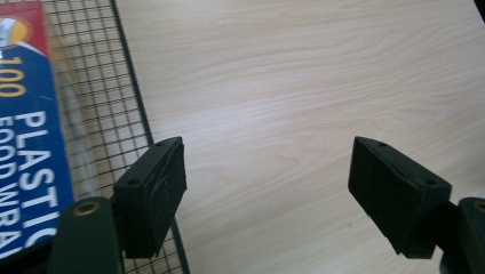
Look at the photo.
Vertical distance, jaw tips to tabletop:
148mm
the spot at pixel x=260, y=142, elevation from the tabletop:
0mm
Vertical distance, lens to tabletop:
254mm
